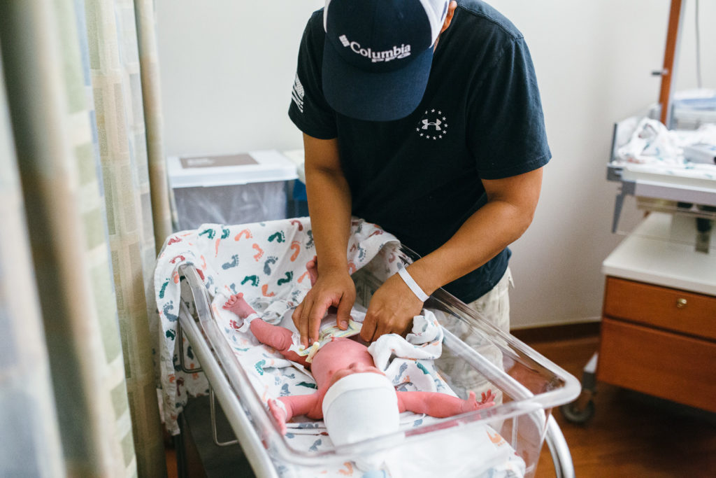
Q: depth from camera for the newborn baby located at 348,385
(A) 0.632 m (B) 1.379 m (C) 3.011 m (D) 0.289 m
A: (B)
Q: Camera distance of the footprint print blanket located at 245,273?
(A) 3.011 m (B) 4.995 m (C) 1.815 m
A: (C)
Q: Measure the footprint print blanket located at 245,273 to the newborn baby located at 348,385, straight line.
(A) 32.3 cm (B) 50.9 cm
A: (B)
